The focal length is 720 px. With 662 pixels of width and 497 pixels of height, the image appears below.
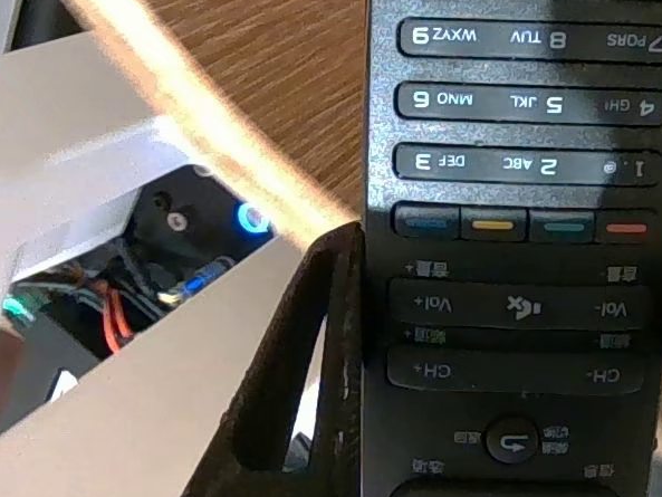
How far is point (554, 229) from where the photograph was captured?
0.10 m

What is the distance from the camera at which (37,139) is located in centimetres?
24.2

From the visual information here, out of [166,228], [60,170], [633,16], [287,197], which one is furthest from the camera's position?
[166,228]

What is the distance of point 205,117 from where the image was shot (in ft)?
0.59

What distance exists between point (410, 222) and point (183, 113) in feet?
0.31

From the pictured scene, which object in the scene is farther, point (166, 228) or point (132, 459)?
point (166, 228)

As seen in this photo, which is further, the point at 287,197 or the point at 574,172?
the point at 287,197

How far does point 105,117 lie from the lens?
0.861 feet

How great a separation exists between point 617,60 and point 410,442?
2.48 inches

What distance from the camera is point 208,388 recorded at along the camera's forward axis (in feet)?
0.69

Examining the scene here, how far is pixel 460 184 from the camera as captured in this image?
101 mm

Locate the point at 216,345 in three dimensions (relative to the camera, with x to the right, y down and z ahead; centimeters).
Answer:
(-3.3, 2.9, 22.0)

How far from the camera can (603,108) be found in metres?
0.10

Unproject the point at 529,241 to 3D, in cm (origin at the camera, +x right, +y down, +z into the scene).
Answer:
(2.9, -0.1, 10.1)

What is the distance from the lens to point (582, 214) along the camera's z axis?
0.10m

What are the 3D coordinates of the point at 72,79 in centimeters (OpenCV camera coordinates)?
(-8.9, -5.9, 26.6)

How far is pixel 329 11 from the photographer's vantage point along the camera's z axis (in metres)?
0.21

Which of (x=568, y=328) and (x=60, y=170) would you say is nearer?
(x=568, y=328)

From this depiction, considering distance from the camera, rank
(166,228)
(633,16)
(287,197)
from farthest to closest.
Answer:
(166,228) → (287,197) → (633,16)

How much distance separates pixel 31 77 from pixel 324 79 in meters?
0.12

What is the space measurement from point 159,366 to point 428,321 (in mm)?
121

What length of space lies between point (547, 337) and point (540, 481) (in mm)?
23

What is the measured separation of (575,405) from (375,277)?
3.5cm
